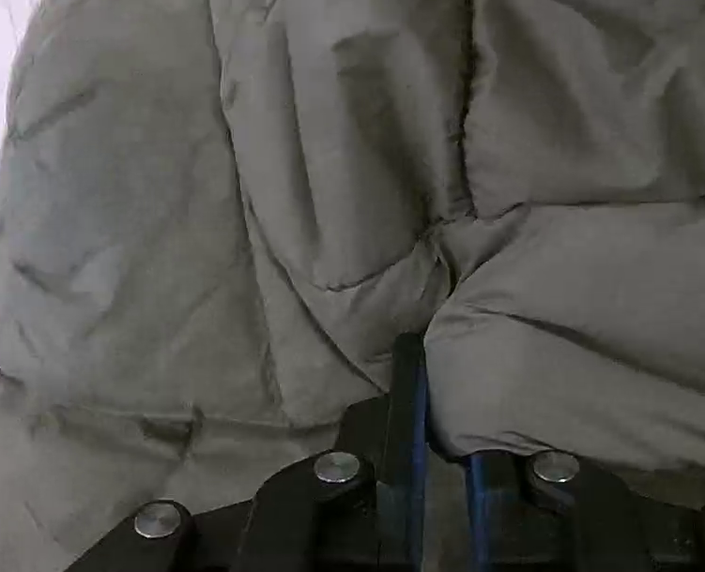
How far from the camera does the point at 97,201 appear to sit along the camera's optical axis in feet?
0.48

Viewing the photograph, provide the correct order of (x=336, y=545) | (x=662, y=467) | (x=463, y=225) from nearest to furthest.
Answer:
1. (x=336, y=545)
2. (x=662, y=467)
3. (x=463, y=225)

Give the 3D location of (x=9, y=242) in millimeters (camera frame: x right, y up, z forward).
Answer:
(-107, 9, 157)

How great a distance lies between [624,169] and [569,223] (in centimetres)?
1.7

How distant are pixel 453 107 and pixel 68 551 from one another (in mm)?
172

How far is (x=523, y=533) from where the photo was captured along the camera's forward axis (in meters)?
0.07

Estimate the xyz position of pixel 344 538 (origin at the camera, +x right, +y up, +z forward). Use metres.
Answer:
(-0.002, -0.036, 0.077)

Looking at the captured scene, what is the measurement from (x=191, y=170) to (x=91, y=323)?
1.94 inches

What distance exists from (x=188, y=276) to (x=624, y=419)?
0.346 feet

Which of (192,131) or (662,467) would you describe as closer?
(662,467)

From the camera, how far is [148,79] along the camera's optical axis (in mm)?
146

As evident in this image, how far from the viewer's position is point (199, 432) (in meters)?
0.15

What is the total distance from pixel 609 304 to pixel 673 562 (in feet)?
0.18

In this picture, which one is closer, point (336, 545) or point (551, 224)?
point (336, 545)

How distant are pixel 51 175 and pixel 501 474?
0.14 metres

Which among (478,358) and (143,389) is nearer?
(478,358)

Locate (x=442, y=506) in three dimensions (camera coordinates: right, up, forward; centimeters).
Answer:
(1.8, -4.9, 12.0)

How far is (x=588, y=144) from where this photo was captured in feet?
0.38

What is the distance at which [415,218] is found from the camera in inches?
5.01

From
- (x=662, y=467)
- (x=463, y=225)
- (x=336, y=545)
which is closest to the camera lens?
(x=336, y=545)

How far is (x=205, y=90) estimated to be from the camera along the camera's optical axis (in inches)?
5.70

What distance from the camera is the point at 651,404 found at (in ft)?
0.34

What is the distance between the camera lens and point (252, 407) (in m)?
0.14
